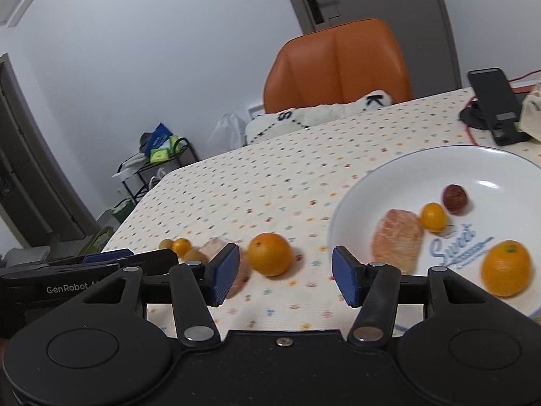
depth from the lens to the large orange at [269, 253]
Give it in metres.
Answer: 0.25 metres
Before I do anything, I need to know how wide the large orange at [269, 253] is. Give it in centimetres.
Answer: 4 centimetres
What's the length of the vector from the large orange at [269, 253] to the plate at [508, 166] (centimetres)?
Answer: 24 centimetres
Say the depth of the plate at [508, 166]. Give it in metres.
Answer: 0.21 metres
